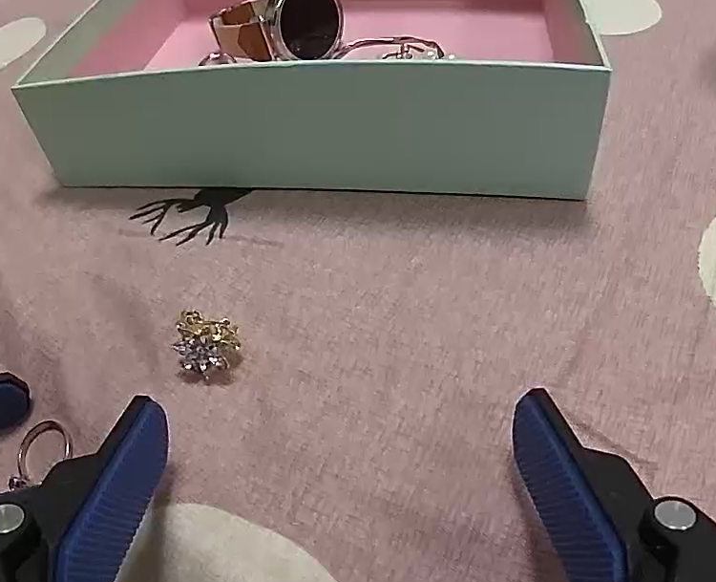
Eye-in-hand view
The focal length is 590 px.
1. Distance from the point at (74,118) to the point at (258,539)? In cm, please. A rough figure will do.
15 centimetres
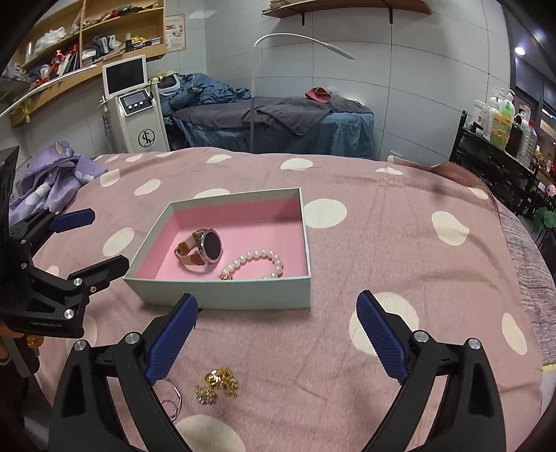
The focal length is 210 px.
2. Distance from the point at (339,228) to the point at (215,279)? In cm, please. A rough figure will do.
17 centimetres
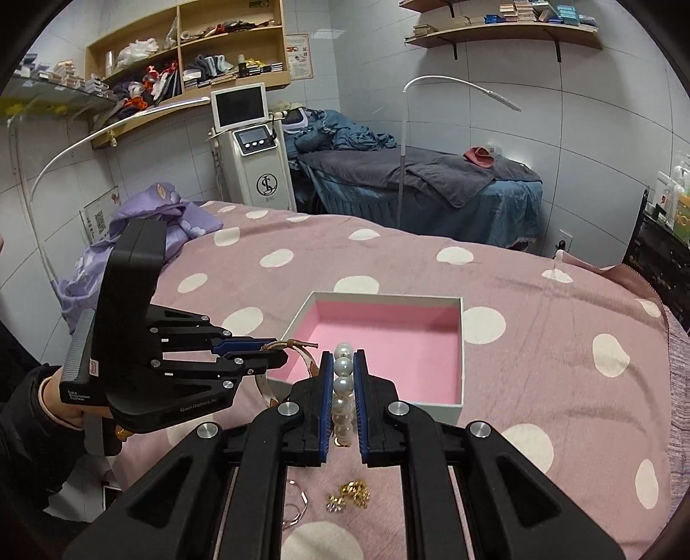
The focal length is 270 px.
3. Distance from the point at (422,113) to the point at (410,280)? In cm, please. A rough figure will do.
168 centimetres
